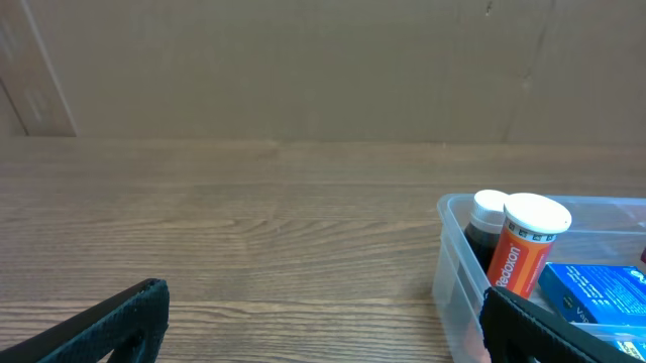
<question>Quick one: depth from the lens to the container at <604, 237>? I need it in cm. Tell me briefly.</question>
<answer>Approximately 28.9 cm.</answer>
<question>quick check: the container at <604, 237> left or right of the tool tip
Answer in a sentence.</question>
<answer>I'd say right.</answer>
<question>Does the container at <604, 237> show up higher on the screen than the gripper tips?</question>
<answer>Yes.</answer>
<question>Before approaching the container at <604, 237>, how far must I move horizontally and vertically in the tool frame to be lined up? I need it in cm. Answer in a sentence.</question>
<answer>Move 25.0 cm right and 9.9 cm down.</answer>
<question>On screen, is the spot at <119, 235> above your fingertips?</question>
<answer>Yes.</answer>
